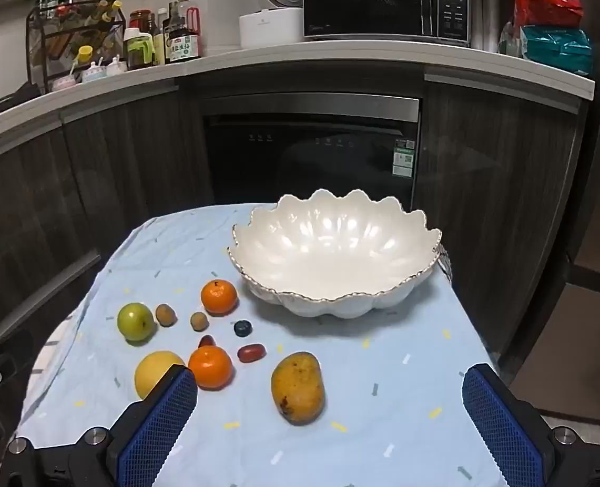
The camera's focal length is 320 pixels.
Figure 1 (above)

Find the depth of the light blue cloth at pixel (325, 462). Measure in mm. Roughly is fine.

224 mm

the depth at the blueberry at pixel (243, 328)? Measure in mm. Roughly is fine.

366 mm

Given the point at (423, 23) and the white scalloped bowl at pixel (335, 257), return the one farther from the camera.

The point at (423, 23)

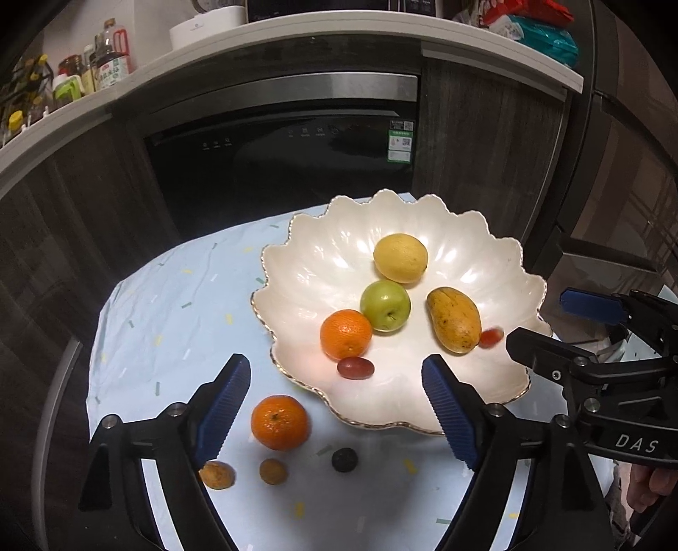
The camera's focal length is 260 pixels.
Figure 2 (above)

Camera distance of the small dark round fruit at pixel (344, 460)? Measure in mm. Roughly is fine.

170 mm

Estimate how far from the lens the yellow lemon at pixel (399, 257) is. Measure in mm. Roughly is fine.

259 mm

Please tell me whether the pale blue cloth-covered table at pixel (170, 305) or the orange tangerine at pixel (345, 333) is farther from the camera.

The pale blue cloth-covered table

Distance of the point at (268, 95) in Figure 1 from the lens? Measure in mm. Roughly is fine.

720 mm

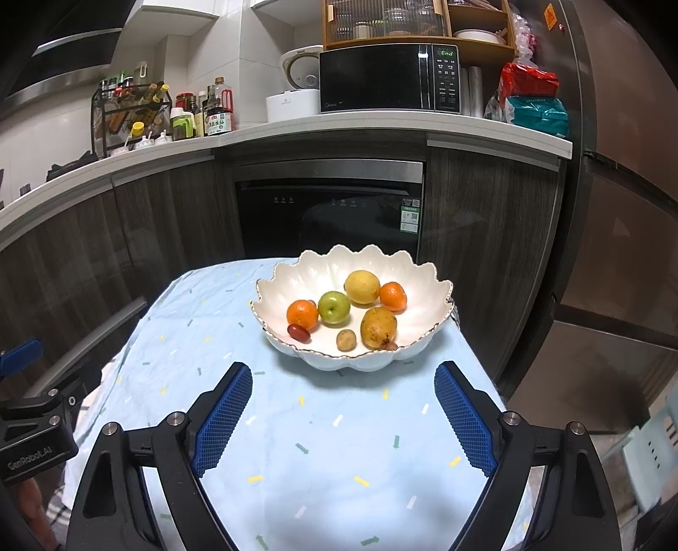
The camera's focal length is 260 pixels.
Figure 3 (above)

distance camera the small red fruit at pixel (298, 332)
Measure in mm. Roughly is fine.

344 mm

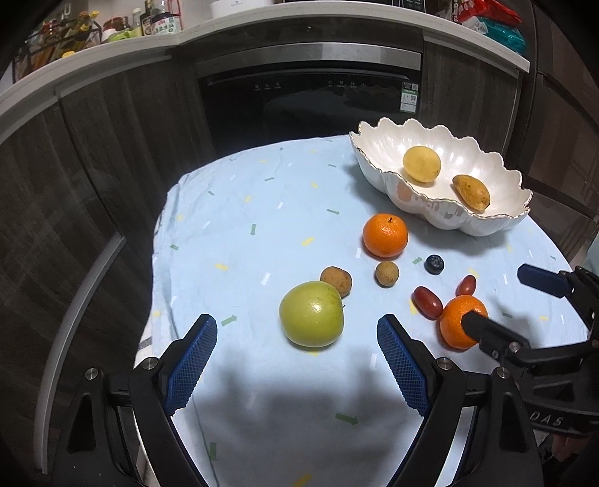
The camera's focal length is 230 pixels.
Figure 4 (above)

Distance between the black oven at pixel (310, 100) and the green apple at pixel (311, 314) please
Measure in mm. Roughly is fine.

555 mm

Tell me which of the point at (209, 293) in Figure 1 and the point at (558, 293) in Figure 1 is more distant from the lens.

The point at (558, 293) in Figure 1

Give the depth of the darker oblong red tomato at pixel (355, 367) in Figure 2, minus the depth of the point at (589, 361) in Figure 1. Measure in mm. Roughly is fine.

-265 mm

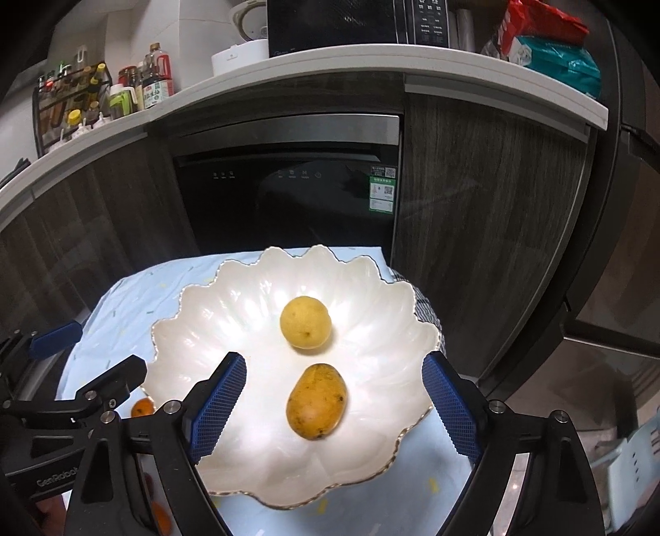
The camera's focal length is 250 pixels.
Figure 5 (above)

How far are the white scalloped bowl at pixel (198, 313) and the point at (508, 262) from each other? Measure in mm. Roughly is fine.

503 mm

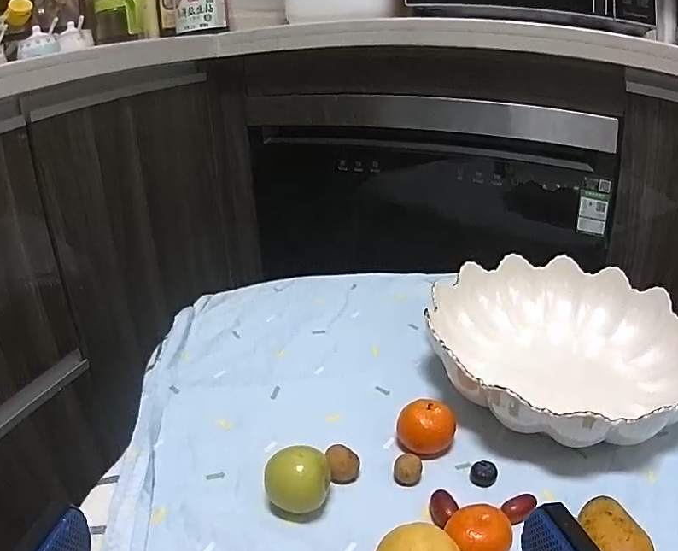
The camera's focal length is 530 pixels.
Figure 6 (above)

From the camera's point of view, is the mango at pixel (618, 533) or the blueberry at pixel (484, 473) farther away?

The blueberry

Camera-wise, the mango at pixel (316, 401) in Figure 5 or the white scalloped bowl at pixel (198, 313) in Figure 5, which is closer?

The mango

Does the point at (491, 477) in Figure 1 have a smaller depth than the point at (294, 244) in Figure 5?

Yes

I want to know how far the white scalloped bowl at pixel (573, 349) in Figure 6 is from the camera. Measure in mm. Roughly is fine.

512 mm

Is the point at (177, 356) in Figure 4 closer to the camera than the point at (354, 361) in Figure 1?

Yes

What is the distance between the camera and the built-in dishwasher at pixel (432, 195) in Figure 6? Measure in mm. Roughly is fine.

790 mm

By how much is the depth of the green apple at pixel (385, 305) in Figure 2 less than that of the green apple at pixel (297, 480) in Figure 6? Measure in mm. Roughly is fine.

97 mm

